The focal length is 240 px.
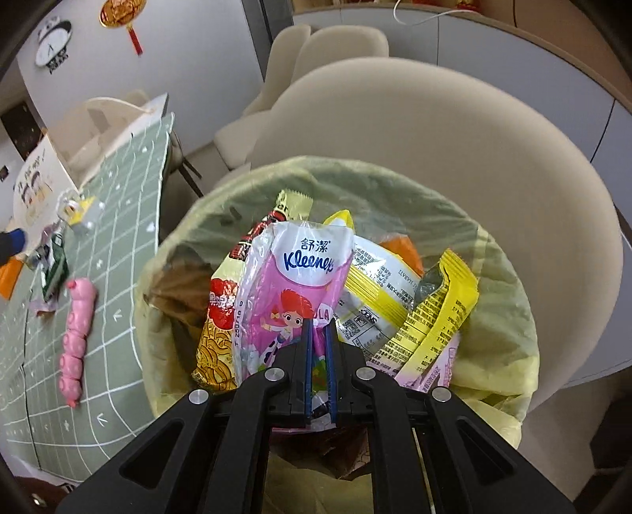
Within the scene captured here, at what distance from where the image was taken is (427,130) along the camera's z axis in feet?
0.451

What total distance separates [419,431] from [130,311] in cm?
24.1

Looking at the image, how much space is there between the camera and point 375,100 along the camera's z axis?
14.7 cm

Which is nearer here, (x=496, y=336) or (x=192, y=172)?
(x=496, y=336)

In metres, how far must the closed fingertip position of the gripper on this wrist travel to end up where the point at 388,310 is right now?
0.041

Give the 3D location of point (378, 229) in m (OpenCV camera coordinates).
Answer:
(0.048, -0.029, 0.183)

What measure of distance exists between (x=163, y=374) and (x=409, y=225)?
178 millimetres

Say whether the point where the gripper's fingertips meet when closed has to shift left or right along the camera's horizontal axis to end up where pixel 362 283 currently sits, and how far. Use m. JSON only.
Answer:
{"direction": "right", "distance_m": 0.023}

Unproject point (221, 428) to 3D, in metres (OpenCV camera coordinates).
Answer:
(-0.032, 0.054, 0.063)

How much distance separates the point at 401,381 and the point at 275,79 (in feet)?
4.155

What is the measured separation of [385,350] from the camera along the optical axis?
0.349 ft

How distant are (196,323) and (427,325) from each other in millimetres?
122

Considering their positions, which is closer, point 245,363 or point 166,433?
point 166,433

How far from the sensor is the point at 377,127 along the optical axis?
15.7 cm

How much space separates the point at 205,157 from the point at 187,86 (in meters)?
0.655

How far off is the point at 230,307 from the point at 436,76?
0.204 m

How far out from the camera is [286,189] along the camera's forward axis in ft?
0.538

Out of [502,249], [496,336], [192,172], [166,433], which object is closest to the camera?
[166,433]

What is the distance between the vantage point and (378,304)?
12.9 centimetres

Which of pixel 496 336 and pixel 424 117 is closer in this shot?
pixel 496 336

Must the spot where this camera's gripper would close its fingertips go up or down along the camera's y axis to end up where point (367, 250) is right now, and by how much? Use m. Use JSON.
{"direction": "up", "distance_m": 0.045}

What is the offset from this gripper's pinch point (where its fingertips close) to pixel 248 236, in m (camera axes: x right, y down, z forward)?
(-0.040, -0.053, 0.006)

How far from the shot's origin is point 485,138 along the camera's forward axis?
0.368 feet

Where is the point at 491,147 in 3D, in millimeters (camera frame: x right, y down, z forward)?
(112, -76, 112)

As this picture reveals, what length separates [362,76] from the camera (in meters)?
0.145

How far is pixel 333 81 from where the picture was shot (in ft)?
0.518

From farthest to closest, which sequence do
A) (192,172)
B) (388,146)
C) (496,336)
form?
(192,172) → (388,146) → (496,336)
